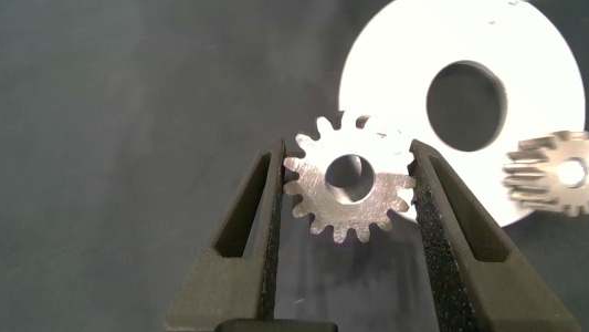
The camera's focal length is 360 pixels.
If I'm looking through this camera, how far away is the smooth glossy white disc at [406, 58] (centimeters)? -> About 19.1cm from the camera.
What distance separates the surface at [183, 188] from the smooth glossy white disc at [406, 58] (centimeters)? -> 13.9cm
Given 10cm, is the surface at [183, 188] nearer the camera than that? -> nope
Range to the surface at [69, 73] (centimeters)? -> 19.5cm.
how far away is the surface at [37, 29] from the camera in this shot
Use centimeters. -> The camera is 19.5cm from the surface at [37, 29].
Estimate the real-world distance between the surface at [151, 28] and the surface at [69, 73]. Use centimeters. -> Estimated: 4.9cm.
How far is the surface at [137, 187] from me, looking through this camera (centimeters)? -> Its depth is about 19.5cm.
